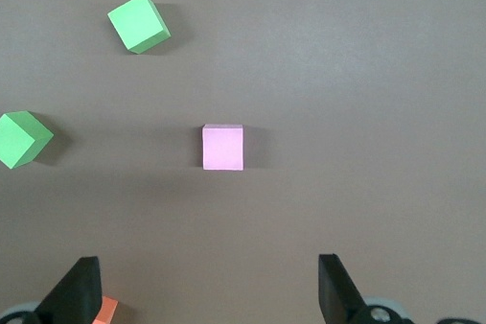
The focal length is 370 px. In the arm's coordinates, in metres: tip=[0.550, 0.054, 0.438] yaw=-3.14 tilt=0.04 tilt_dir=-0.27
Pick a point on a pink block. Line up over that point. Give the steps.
Pink block: at (223, 140)
Going straight down, the gripper lands at: (236, 138)
Error right in the image ~ -0.019 m
Error up in the image ~ -0.003 m
Image right, in the arm's axes = (cos(yaw), sin(yaw)) = (cos(-3.14), sin(-3.14)) = (-1.000, -0.002)
Image up, in the arm's axes = (-sin(yaw), cos(yaw)) = (0.002, -1.000)
Move = error right * image right + error up * image up = -0.019 * (-1.000, -0.002) + (-0.003) * (0.002, -1.000) = (0.019, 0.003) m
Target = tip + move = (0.550, 0.054) + (0.019, 0.003) = (0.569, 0.057) m
Length of the move = sqrt(0.019**2 + 0.003**2) = 0.019 m
Already lined up (within 0.02 m)? 0.019 < 0.02, so yes
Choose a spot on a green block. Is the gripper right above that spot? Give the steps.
Green block: at (138, 22)
Going straight down, the gripper lands at: (236, 138)
Error right in the image ~ -0.140 m
Error up in the image ~ 0.169 m
Image right, in the arm's axes = (cos(yaw), sin(yaw)) = (cos(-3.14), sin(-3.14)) = (-1.000, -0.002)
Image up, in the arm's axes = (-sin(yaw), cos(yaw)) = (0.002, -1.000)
Move = error right * image right + error up * image up = -0.140 * (-1.000, -0.002) + 0.169 * (0.002, -1.000) = (0.140, -0.169) m
Target = tip + move = (0.550, 0.054) + (0.140, -0.169) = (0.690, -0.115) m
Length of the move = sqrt(0.140**2 + (-0.169)**2) = 0.219 m
Lined up (within 0.02 m)? 0.219 >= 0.02, so no
